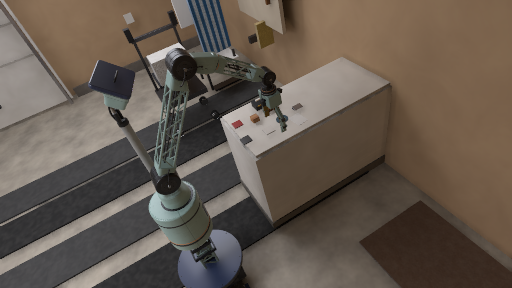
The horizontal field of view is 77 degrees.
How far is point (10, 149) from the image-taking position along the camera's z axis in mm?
4447

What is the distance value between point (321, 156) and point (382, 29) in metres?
1.013

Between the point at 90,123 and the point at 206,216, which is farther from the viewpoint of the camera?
the point at 90,123

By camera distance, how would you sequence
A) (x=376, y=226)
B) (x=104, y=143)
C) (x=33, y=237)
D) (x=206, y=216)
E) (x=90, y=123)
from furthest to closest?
(x=90, y=123) → (x=104, y=143) → (x=33, y=237) → (x=376, y=226) → (x=206, y=216)

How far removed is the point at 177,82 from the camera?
57.10 inches

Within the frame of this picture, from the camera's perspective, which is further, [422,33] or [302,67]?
[302,67]

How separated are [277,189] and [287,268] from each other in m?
0.620

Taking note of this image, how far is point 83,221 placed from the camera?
3.251m

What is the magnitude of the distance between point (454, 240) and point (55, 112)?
5.329 m

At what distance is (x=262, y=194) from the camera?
2.525 metres

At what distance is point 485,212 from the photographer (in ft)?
7.376

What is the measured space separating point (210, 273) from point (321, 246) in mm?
893

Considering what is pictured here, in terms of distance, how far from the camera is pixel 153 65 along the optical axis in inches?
129.54

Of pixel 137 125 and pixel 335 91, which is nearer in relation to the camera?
pixel 335 91

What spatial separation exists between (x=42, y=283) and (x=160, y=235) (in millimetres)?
1056

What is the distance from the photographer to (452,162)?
7.540 feet

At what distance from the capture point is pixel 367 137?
269.3cm

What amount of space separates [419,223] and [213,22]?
10.196ft

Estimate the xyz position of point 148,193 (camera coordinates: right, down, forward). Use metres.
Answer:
(-1.115, 0.513, 3.352)

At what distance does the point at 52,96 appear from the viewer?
16.098 ft

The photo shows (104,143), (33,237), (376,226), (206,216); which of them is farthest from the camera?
(104,143)

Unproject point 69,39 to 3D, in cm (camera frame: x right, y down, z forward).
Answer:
(-274.9, -154.0, 476.6)

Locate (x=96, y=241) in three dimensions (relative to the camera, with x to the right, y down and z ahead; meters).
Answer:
(-1.483, 0.907, 3.007)
